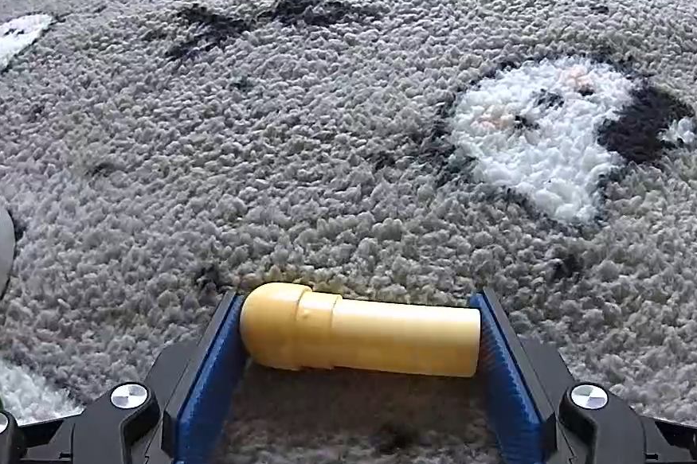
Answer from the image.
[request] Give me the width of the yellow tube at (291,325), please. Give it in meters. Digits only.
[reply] 0.015
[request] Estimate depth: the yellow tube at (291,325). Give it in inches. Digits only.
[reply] 4.2
